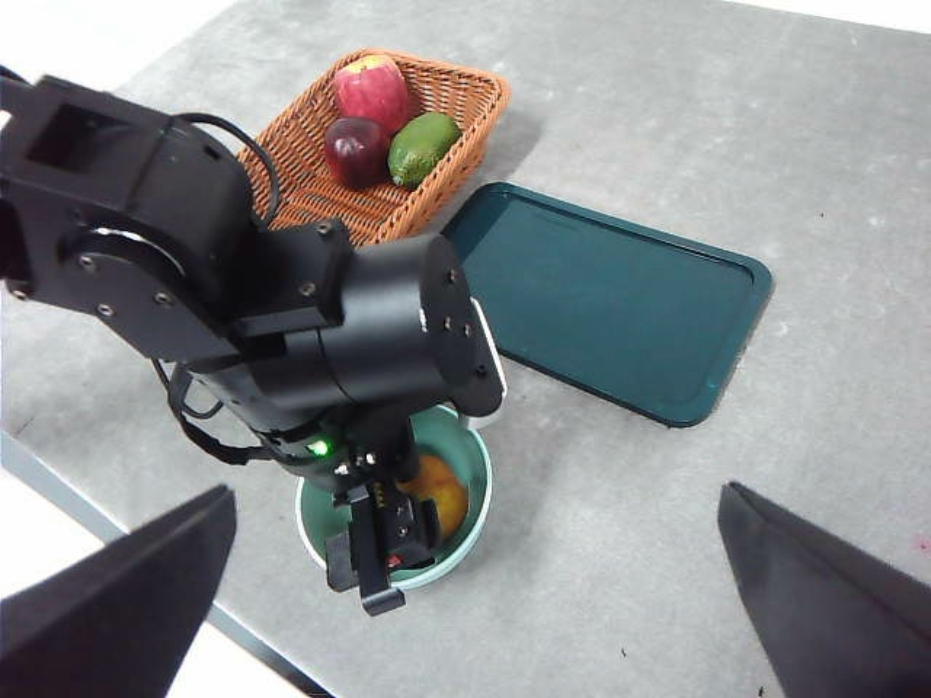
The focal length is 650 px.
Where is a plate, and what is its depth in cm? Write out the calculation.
Location: (611, 297)
Edge pixels: (443, 228), (739, 355)
Apparent span = √((739 − 443)² + (355 − 228)²) = 322 px
Actual span ≈ 27.0 cm
Distance = focal length × actual span / apparent span = 650 × 27.0 / 322 = 54.5 cm
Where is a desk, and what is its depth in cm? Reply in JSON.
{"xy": [873, 220], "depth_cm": 53.2}
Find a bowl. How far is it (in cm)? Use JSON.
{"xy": [469, 482], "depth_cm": 41.3}
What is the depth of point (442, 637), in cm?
39.6
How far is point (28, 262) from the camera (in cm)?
20.4
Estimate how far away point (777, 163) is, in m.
0.58
